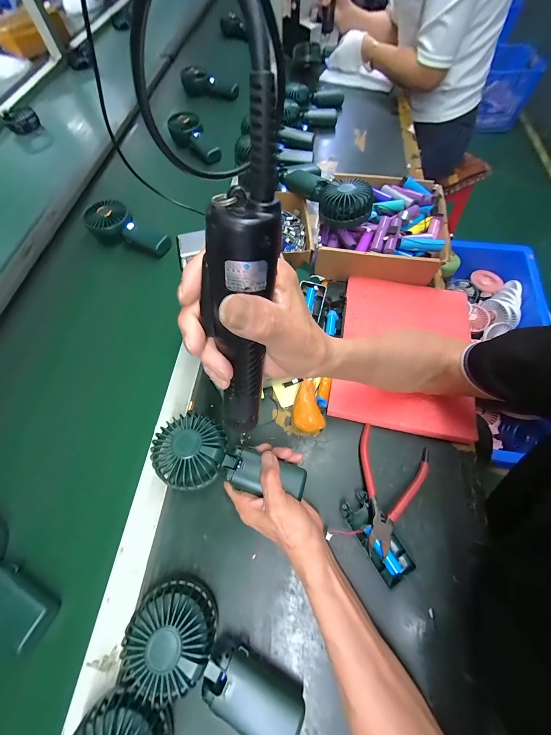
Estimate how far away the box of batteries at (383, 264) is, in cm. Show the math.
Edges: (317, 250), (450, 250)
Actual size across the view ≈ 24.0 cm
Size in pixels = 450 - 317 = 133 px
Focal length ≈ 270 px
Distance from the camera = focal length * actual size / size in pixels = 270 * 24.0 / 133 = 48.7 cm
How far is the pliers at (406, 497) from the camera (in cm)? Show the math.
Edges: (370, 425), (371, 547)
Actual size across the view ≈ 15.3 cm
Size in pixels = sqrt((371 - 370)^2 + (547 - 425)^2) = 122 px
Distance from the camera = focal length * actual size / size in pixels = 270 * 15.3 / 122 = 33.9 cm
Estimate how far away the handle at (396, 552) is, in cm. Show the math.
Edges: (343, 498), (398, 583)
Actual size across the view ≈ 11.9 cm
Size in pixels = sqrt((398 - 343)^2 + (583 - 498)^2) = 101 px
Distance from the camera = focal length * actual size / size in pixels = 270 * 11.9 / 101 = 31.8 cm
